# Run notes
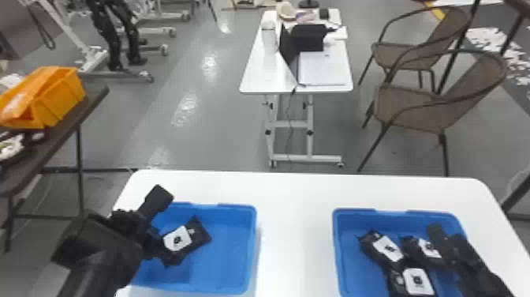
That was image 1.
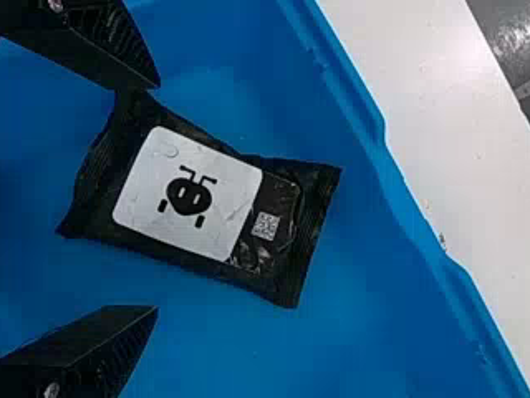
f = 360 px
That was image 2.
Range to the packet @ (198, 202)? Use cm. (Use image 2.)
19.3 centimeters
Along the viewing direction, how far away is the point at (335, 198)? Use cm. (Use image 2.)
22.8 centimeters
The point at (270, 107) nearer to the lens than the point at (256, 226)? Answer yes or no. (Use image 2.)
No
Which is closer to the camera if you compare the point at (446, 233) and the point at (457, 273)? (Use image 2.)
The point at (457, 273)
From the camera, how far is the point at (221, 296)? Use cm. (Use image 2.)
22.6 centimeters
